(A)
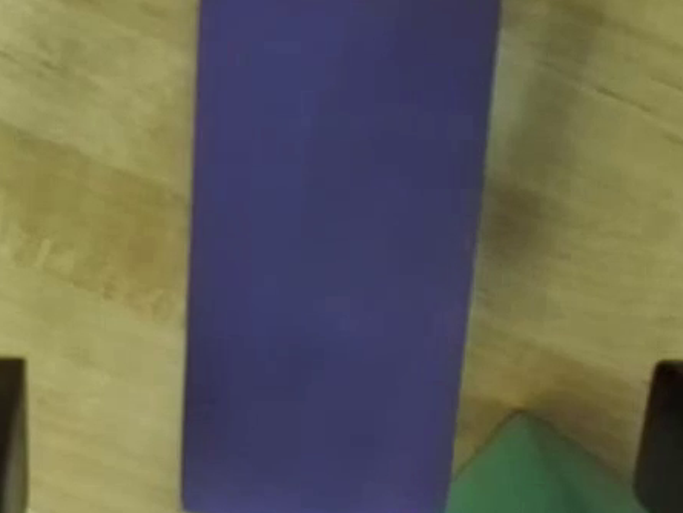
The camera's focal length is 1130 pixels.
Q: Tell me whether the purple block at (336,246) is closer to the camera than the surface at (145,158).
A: Yep
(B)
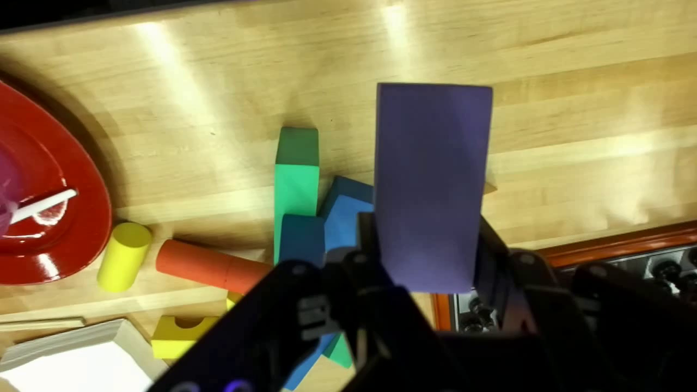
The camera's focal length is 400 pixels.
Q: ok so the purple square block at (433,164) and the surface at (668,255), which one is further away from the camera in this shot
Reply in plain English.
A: Farther: the surface at (668,255)
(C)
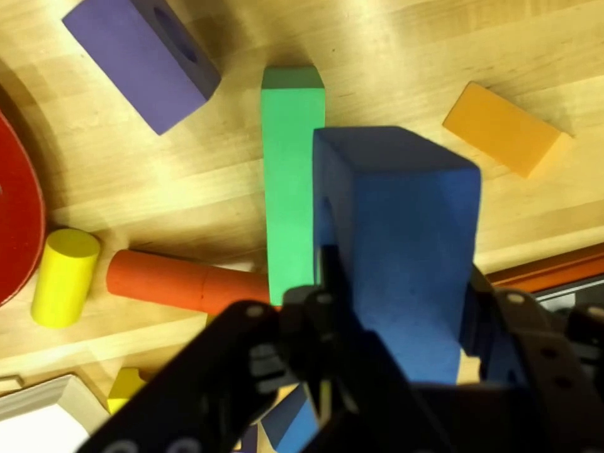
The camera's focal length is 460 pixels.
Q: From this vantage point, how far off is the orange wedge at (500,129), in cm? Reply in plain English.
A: The depth is 32.2 centimeters.
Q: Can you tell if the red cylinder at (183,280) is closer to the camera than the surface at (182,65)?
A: Nope
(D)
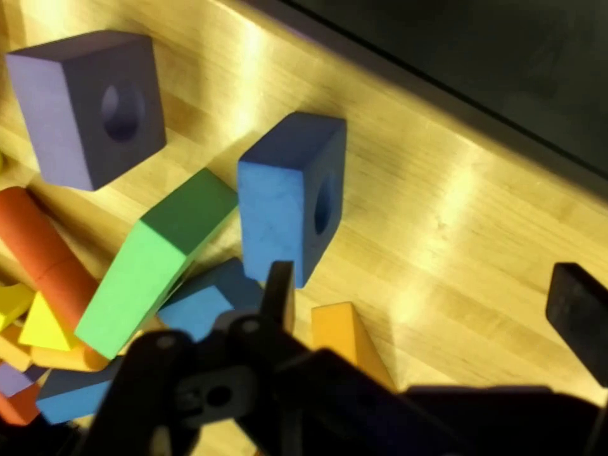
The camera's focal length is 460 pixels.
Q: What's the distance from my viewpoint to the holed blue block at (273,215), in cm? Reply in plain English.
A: Looks like 24.1 centimeters.
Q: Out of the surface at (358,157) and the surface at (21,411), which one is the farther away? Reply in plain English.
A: My answer is the surface at (21,411).
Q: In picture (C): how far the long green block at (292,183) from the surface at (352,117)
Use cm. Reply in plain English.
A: Roughly 9.1 centimeters.
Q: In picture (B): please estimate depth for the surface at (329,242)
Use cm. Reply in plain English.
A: The depth is 42.1 centimeters.
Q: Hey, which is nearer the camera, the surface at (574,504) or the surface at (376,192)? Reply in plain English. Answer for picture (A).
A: The surface at (376,192), by the look of it.
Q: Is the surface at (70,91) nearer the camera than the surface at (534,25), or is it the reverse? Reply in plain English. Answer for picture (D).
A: That's the surface at (70,91).
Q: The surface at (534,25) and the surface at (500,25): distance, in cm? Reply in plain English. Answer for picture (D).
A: About 7.8 centimeters apart.
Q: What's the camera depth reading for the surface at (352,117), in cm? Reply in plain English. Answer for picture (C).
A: About 34.3 centimeters.
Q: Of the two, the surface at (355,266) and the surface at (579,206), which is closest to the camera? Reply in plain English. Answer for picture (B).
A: The surface at (355,266) is in front.
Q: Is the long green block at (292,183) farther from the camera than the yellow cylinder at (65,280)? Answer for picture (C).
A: Nope
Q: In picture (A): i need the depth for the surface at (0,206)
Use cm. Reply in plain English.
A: Its depth is about 22.0 centimeters.
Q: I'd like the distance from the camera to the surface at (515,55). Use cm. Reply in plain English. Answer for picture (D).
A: 112.0 centimeters or so.
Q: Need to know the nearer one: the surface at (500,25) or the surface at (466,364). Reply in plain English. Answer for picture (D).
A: The surface at (466,364).
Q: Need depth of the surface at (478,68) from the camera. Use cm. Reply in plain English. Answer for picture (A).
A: Close to 14.3 centimeters.
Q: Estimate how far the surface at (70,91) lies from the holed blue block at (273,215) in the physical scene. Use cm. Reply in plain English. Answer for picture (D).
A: 12.4 centimeters
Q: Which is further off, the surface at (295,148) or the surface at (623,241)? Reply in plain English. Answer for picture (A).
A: Probably the surface at (623,241).
